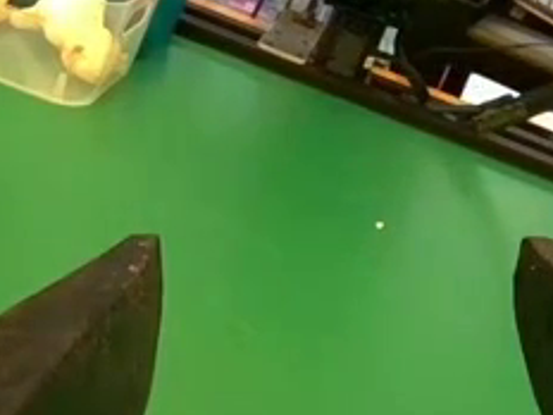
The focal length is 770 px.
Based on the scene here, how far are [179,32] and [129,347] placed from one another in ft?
2.290

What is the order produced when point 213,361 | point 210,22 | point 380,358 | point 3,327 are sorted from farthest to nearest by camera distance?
point 210,22, point 380,358, point 213,361, point 3,327

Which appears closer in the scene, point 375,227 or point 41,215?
point 41,215

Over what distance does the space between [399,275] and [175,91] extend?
249 mm

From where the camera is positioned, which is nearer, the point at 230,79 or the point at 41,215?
the point at 41,215

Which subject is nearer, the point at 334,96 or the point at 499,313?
the point at 499,313

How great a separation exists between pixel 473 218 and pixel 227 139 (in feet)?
0.663

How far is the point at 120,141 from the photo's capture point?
51.7 centimetres

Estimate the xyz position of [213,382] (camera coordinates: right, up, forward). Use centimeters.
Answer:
(-2.8, -7.7, 35.0)

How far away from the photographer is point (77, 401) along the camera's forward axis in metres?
0.077

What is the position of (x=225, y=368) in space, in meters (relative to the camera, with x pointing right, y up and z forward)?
(-0.024, -0.073, 0.361)

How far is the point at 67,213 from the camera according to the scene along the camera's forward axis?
0.422 m

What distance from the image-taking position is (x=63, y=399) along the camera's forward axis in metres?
0.074

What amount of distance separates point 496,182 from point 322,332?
1.153 ft

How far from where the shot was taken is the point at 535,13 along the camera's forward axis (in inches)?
42.77

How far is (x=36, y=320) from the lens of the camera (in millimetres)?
82

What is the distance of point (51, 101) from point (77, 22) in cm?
5.8

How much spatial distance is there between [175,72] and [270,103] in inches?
3.44

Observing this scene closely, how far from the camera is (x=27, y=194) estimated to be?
42.4 cm

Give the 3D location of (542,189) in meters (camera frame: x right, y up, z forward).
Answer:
(0.250, 0.018, 0.732)

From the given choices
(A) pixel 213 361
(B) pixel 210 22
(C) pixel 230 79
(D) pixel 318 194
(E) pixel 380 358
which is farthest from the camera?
(B) pixel 210 22

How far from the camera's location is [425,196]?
2.022 feet

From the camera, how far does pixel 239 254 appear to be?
44.7cm
